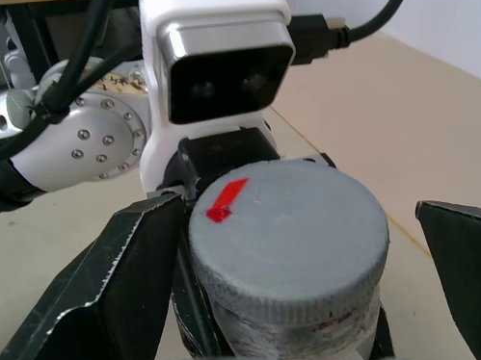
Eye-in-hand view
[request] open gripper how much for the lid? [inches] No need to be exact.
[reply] ~2 inches
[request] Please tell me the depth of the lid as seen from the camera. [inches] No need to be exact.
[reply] ~3 inches
